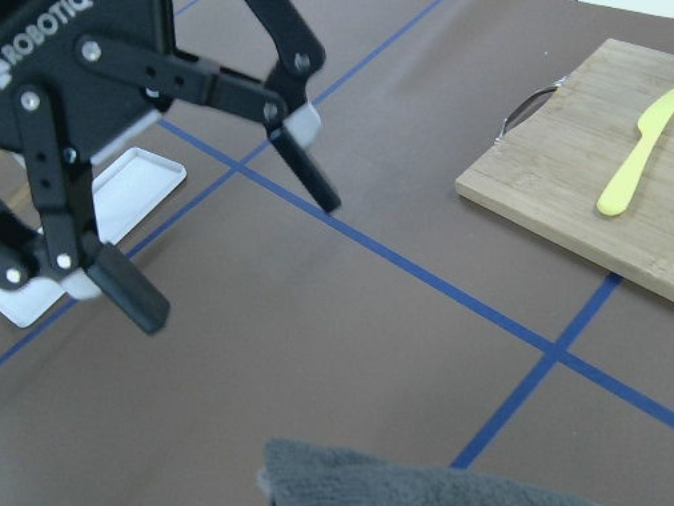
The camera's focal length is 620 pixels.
Query: Tell me the distance from the viewpoint to the spot at pixel (440, 442).
Result: Approximately 421 millimeters.
Query: Work out how far the spot at pixel (5, 498) is from the camera's viewpoint.
Result: About 489 millimeters.
Query: Check: the spot at pixel (213, 229) nearer than 380 millimeters to camera? (yes/no)
Result: no
Query: camera to the spot at pixel (644, 35) distance pls
Result: 638 millimeters or so.
Query: Say whether the spot at pixel (231, 235) is located less than 800 millimeters from the camera that shot this. (yes/no)
Result: yes
Query: Depth to the spot at pixel (620, 406), please.
Result: Maybe 404 millimeters.
Query: Find the depth of the spot at pixel (185, 260).
Result: About 610 millimeters.
